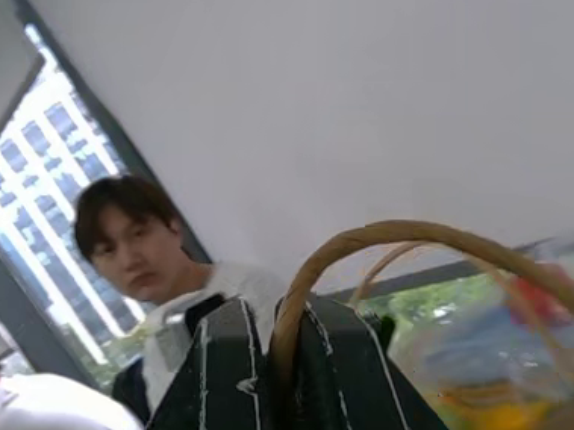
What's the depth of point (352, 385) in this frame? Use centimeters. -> 7.2 cm
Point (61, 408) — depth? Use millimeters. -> 1138 mm
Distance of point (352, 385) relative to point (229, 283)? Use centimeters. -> 94.0 cm
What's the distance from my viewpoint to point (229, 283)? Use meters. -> 1.001 m
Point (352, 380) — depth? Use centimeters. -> 7.3 cm
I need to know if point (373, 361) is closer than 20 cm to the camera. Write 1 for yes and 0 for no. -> 1
